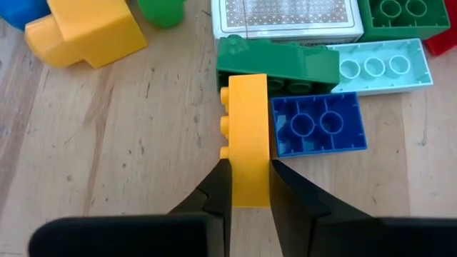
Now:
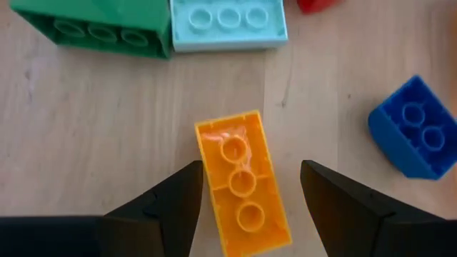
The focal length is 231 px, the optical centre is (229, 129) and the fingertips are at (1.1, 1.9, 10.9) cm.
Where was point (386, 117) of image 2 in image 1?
out of view
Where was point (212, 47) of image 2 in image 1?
[361, 94]
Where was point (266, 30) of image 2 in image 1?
[407, 76]
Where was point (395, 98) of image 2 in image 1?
out of view
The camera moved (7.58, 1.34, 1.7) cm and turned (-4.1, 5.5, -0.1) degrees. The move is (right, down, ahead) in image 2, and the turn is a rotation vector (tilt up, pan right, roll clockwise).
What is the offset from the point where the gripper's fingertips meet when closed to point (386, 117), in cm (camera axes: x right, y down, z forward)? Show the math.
In image 1: out of view, so can't triangulate
Depth ≈ 11.8 cm
Right of the camera = (x − centre x) × depth ÷ focal length = (386 − 229) × 11.8 ÷ 231 = 8.0 cm
Down from the camera = (y − centre y) × depth ÷ focal length = (117 − 129) × 11.8 ÷ 231 = -0.6 cm
From the fingertips = (right, down, depth) − fingertips = (8.0, -0.6, 11.8) − (1.1, 1.9, 10.9) = (6.9, -2.5, 0.9) cm
Between the fingers? no
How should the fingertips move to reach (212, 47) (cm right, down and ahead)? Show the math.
In image 1: (361, 94)
Lens distortion: small
Without the rotation = (361, 94) rotated by (4.1, -5.5, 0.1) degrees = (335, 79)
Disparity in x = 335 − 212 = 123 px
Pixels from centre = 335 − 229 = 106 px
Depth = (focal length × move right − pixels from centre × move ahead) ÷ disparity = (231 × 7.58 − 106 × 1.7) ÷ 123 = (1750.98 − 180.2) ÷ 123 = 1570.78 ÷ 123 = 12.8 cm
Right of the camera = (x − centre x) × depth ÷ focal length = (212 − 229) × 12.8 ÷ 231 = -0.9 cm
Down from the camera = (y − centre y) × depth ÷ focal length = (47 − 129) × 12.8 ÷ 231 = -4.5 cm
From the fingertips = (right, down, depth) − fingertips = (-0.9, -4.5, 12.8) − (1.1, 1.9, 10.9) = (-2.0, -6.4, 1.9) cm
Between the fingers? no
